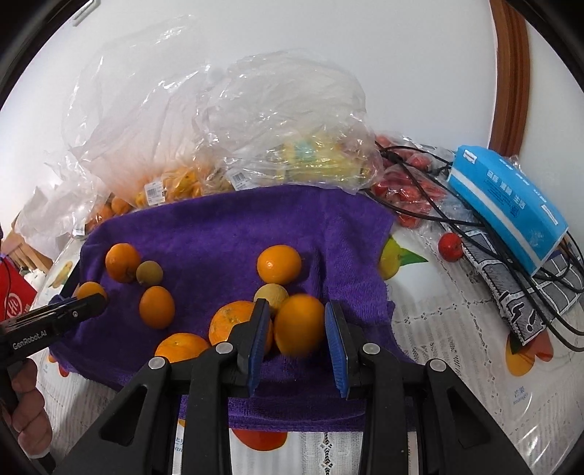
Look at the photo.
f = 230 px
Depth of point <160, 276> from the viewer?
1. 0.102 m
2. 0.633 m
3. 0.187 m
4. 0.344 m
3.
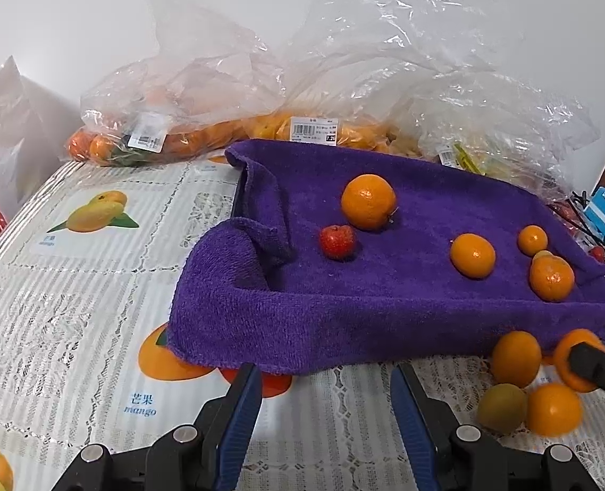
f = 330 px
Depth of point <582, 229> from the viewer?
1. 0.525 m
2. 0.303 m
2.
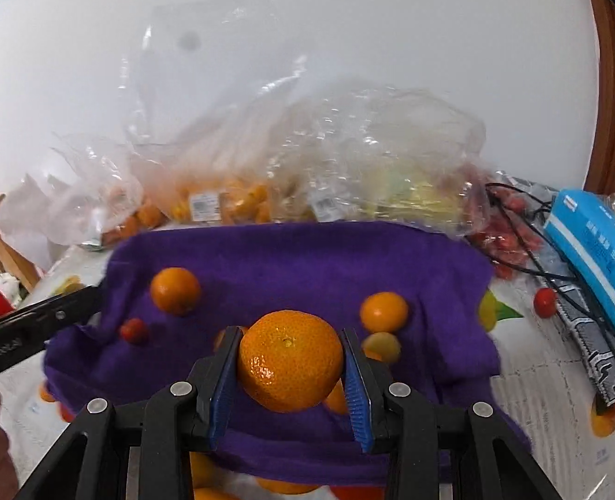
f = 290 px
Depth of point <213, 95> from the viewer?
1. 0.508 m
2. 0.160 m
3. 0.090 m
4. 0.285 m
4.
